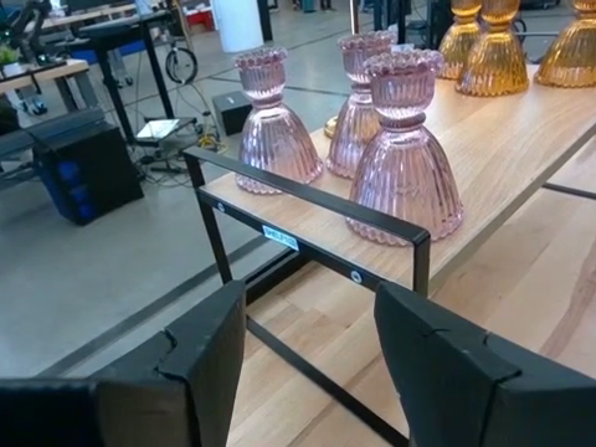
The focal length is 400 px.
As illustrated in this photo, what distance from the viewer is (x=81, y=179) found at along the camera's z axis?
88.48 inches

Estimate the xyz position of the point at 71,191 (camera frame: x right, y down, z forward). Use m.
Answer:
(-1.298, -0.181, 2.222)

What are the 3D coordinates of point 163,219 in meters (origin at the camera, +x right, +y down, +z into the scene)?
(-0.735, -0.023, 2.151)

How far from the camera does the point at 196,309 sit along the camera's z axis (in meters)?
0.085

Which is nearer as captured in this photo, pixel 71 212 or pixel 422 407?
pixel 422 407

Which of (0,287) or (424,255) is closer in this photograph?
(424,255)

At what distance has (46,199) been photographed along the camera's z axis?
2643 mm

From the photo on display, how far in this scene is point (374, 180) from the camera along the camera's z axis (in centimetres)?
23.3

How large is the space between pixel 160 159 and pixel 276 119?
2.643 m

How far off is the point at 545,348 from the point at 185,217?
6.543 feet

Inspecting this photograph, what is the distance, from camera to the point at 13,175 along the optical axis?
2.469 metres

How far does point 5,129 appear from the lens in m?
2.351

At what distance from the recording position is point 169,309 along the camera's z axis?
1605 mm

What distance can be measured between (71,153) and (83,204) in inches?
12.03

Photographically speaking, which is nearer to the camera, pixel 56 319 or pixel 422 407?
pixel 422 407

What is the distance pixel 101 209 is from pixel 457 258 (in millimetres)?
2519

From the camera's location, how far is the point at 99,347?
1.514m

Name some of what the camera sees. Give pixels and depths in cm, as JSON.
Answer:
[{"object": "pink holders", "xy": [402, 163], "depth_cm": 22.9}]
